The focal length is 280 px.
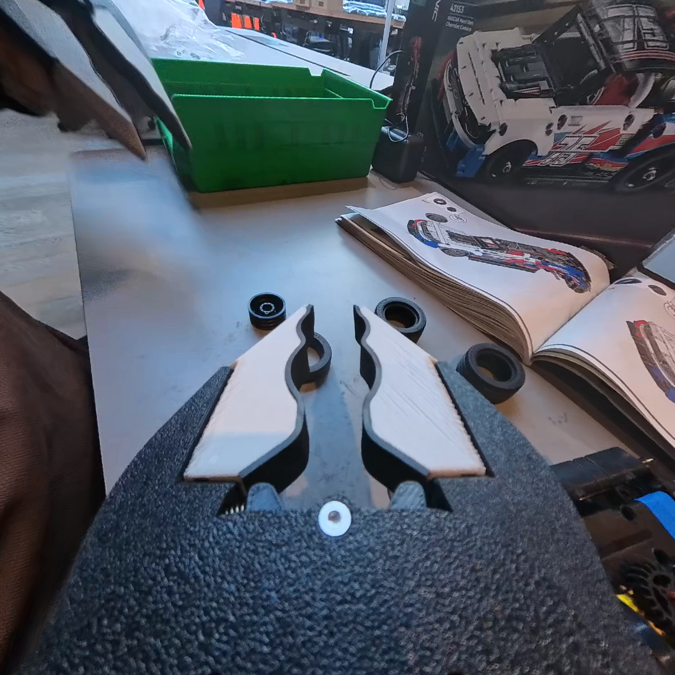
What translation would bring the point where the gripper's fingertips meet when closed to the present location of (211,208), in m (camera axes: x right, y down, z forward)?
(-0.157, -0.147, 0.201)

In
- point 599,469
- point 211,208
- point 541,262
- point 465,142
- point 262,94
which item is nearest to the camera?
point 599,469

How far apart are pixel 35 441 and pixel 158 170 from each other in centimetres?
40.3

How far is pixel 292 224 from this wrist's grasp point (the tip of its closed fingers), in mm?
238

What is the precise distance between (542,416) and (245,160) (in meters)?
0.42

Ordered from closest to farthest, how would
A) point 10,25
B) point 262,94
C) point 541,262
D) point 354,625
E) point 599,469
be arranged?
point 354,625 < point 599,469 < point 10,25 < point 541,262 < point 262,94

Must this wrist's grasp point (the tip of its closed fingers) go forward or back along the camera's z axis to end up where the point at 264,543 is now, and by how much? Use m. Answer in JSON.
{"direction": "back", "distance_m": 0.105}

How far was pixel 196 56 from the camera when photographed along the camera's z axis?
1.732 feet

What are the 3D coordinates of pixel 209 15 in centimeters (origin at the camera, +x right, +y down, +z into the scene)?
(-102.2, -255.8, 225.3)

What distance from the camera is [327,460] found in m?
0.17

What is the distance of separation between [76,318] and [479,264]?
138.4cm

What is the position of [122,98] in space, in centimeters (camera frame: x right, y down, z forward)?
(-19.2, -21.4, 25.4)

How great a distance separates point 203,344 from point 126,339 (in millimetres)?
56

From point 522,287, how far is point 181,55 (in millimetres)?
706

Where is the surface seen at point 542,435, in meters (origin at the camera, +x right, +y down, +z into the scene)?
(0.145, 0.069, 0.201)

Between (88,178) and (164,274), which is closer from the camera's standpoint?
(164,274)

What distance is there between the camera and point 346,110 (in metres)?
0.37

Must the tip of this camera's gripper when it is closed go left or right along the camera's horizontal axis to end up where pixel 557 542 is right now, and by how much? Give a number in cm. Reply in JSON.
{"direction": "right", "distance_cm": 4.1}

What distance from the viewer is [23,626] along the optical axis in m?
0.12

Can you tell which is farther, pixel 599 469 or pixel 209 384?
pixel 599 469

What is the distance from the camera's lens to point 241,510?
63mm

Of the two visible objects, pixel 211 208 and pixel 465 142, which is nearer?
pixel 211 208

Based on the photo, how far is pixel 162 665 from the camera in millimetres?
37

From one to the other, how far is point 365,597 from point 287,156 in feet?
1.48

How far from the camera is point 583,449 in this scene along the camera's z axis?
0.20 meters

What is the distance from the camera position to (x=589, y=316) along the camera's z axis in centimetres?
25.0

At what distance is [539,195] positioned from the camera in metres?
0.36
